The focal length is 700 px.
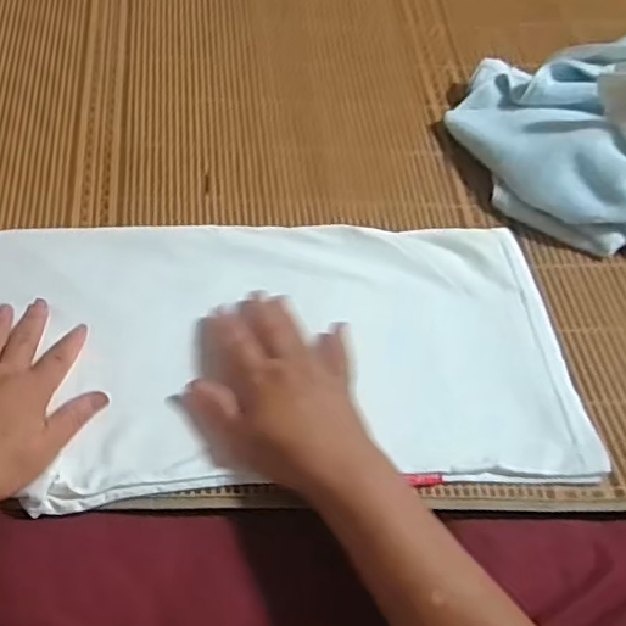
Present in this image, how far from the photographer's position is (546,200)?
68.9 cm

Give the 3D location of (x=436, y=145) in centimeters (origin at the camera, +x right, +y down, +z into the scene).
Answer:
(10.9, -16.0, 75.0)

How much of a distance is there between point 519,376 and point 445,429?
0.09 m

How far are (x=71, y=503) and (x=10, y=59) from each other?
0.51 metres

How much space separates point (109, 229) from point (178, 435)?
0.20 m

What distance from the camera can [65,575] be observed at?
0.42m

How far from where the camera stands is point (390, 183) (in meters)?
0.70

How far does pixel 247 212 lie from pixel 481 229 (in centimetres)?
20.7

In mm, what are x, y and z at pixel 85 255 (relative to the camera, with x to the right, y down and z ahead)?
(-193, -48, 563)

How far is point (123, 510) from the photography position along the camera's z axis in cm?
44.7

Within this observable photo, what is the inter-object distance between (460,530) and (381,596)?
0.365 ft

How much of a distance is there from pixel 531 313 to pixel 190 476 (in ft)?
1.07

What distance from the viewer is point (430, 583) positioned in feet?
1.32

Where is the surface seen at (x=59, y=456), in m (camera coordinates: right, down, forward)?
(-0.176, 0.100, 0.450)

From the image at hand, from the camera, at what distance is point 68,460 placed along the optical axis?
1.493 ft

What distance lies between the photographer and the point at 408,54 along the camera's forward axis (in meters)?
0.84

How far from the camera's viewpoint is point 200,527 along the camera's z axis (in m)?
0.46

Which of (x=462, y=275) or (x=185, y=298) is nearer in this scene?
(x=185, y=298)

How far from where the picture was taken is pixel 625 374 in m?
0.61

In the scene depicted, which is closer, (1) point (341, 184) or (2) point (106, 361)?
(2) point (106, 361)
